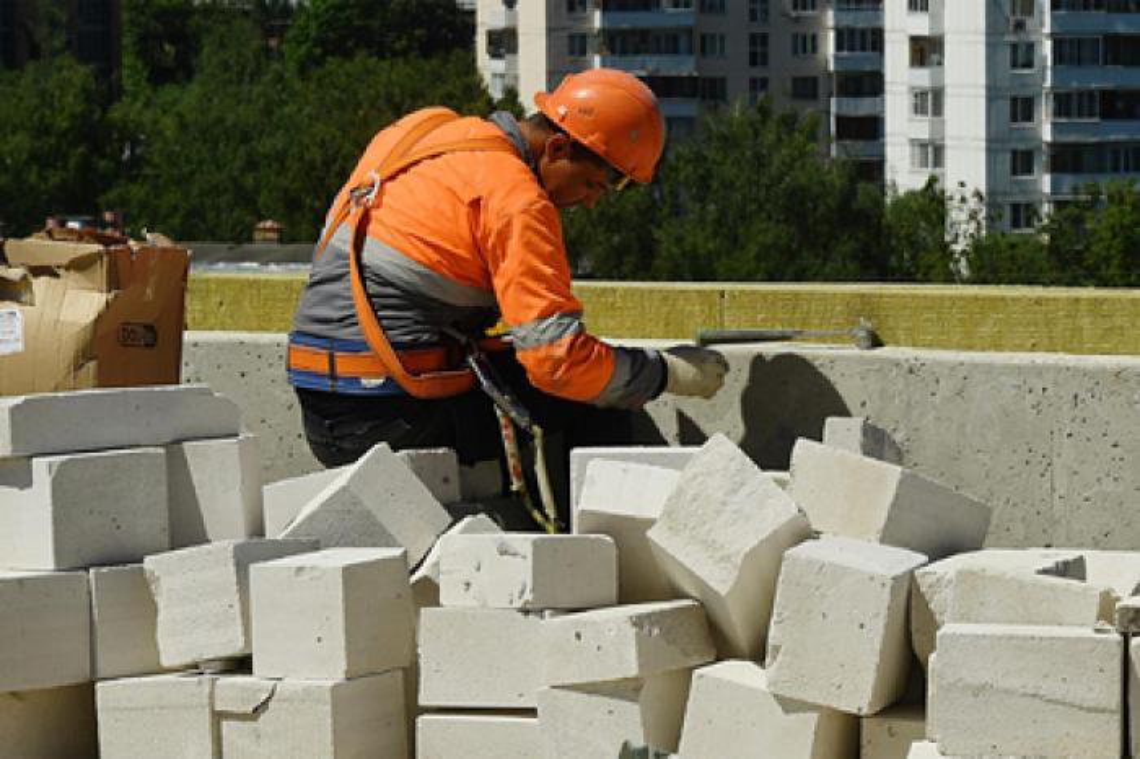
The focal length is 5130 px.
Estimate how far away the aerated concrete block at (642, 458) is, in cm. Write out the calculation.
Edge pixels: (570, 522), (698, 447)
Actual size ~ 41.3 cm
Apparent size = sqrt((698 - 570)**2 + (522 - 447)**2) = 148 px
Distance = focal length * actual size / apparent size = 5130 * 41.3 / 148 = 1431.5 cm
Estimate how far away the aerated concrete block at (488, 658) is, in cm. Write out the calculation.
Edge pixels: (417, 658), (541, 658)
Actual size ~ 31.6 cm
Apparent size = 541 - 417 = 124 px
Distance = focal length * actual size / apparent size = 5130 * 31.6 / 124 = 1307.3 cm
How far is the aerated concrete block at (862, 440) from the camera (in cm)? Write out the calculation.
Edge pixels: (822, 429), (902, 451)
Actual size ~ 23.5 cm
Apparent size = sqrt((902 - 822)**2 + (451 - 429)**2) = 83 px
Distance = focal length * actual size / apparent size = 5130 * 23.5 / 83 = 1452.5 cm
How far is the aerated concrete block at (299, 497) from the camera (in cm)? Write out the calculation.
Edge pixels: (267, 537), (339, 467)
Actual size ~ 28.5 cm
Apparent size = sqrt((339 - 267)**2 + (537 - 467)**2) = 100 px
Distance = focal length * actual size / apparent size = 5130 * 28.5 / 100 = 1462.0 cm
